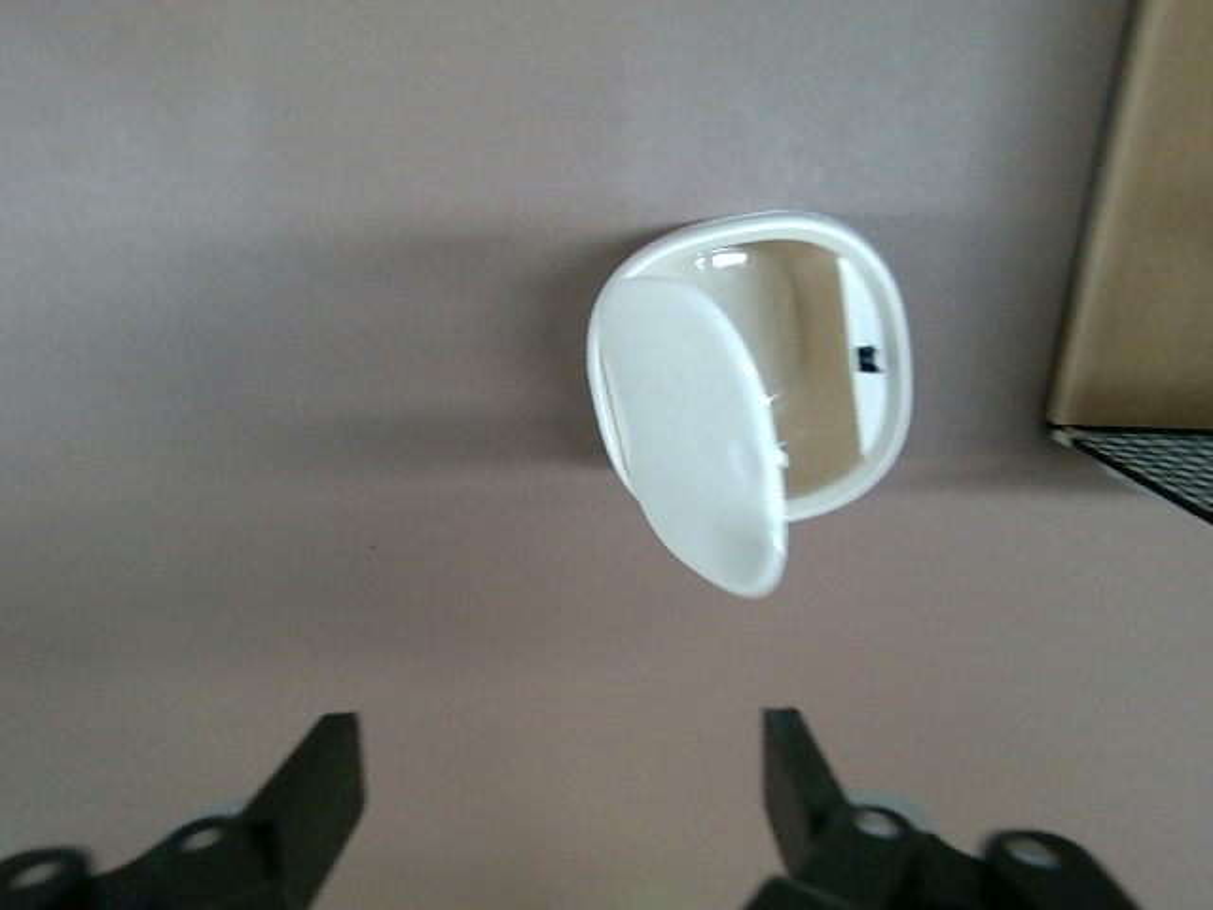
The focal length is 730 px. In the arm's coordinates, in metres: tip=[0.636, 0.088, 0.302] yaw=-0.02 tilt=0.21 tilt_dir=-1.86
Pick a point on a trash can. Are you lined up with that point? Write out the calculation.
Trash can: at (753, 391)
Going straight down, the gripper lands at: (615, 448)
Gap right in the picture ≈ 0.053 m
Gap up in the picture ≈ 0.035 m
Picture right, in the arm's axes = (cos(yaw), sin(yaw)) = (cos(-0.02), sin(-0.02)) = (1.000, -0.020)
Picture up, in the arm's axes = (-sin(yaw), cos(yaw)) = (0.020, 1.000)
Move = gap right × picture right + gap up × picture up = 0.053 × (1.000, -0.020) + 0.035 × (0.020, 1.000) = (0.054, 0.034) m
Goal = tip + move = (0.636, 0.088) + (0.054, 0.034) = (0.690, 0.122) m
Length of the move = √(0.054² + 0.034²) = 0.064 m
Lined up (within 0.02 m)? 0.064 ≥ 0.02, so no
